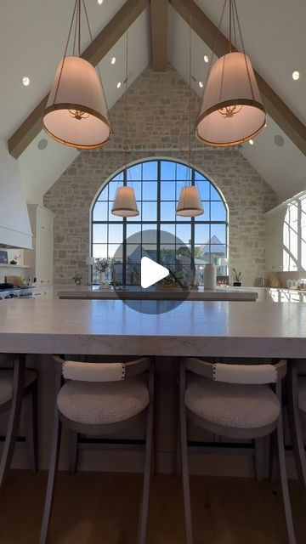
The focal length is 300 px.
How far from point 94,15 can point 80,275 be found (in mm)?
5487

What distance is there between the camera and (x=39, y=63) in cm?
459

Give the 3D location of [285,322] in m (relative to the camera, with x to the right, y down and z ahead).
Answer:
(0.66, 0.25, 1.47)

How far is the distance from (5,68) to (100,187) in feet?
13.2

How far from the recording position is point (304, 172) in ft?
19.6

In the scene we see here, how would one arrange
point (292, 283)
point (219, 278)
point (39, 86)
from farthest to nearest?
point (219, 278) → point (292, 283) → point (39, 86)

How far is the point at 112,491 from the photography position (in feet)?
4.89

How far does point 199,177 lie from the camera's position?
8242 millimetres

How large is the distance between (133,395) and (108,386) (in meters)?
0.12

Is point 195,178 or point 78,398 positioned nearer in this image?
point 78,398

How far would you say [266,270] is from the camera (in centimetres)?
782

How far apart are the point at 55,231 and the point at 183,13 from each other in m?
5.49

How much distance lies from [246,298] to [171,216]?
512 centimetres

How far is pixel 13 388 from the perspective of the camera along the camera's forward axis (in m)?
1.30

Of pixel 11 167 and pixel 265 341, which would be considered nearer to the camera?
pixel 265 341

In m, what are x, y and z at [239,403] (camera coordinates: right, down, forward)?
(0.33, 0.50, 1.12)

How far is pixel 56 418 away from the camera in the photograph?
122 cm

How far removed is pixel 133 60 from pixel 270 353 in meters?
7.65

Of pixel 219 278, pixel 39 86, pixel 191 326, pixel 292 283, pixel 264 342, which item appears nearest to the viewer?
pixel 264 342

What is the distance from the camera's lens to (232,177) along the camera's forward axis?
7992 millimetres

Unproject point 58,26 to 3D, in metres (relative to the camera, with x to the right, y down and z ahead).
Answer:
(-1.38, -3.56, 4.30)

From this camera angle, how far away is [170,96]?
7.72 m
